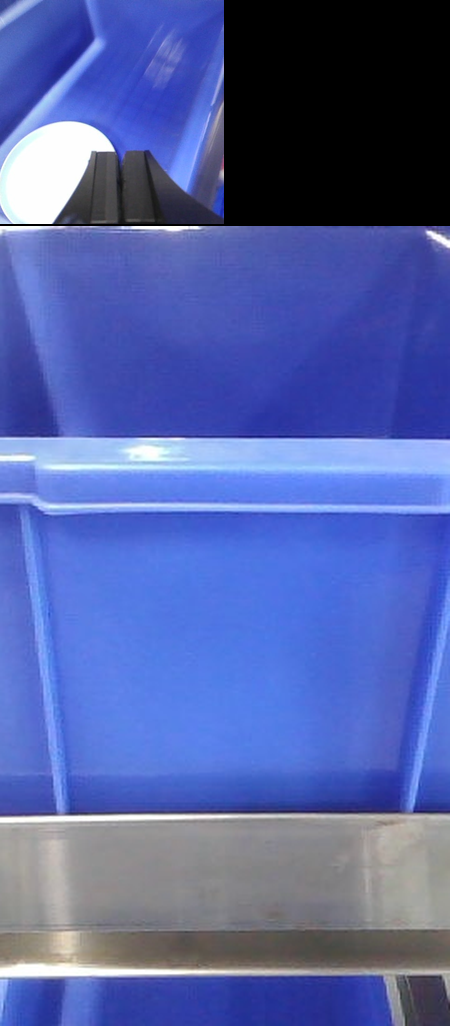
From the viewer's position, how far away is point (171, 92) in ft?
1.636

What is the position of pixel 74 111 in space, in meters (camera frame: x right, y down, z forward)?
(-0.078, -0.001, 0.487)

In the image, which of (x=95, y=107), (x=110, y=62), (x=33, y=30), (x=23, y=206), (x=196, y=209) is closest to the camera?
(x=196, y=209)

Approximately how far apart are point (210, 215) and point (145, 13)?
489 millimetres

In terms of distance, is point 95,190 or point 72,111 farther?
point 72,111

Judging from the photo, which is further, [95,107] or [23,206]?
[95,107]

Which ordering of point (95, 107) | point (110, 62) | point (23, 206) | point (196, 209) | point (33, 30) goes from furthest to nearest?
point (110, 62) > point (95, 107) > point (33, 30) > point (23, 206) > point (196, 209)

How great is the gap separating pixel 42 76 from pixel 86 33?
0.552 feet

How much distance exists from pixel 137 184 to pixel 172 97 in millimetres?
420

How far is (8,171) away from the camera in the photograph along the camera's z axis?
1.335ft

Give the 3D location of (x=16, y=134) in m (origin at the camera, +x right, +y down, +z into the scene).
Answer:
(-0.188, 0.044, 0.464)

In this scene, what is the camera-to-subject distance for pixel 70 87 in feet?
1.752

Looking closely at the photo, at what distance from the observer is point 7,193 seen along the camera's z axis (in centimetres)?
38.6

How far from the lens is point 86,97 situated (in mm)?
512

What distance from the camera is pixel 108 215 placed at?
7.5 cm

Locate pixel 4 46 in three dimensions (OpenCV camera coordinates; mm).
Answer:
(-181, -110, 394)

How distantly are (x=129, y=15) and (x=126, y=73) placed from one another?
130mm

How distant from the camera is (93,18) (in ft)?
1.819

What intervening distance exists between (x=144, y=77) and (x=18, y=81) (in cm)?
26.9

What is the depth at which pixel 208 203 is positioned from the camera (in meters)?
0.295

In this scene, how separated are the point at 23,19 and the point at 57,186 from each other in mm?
292

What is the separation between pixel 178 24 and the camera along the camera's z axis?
0.478 m
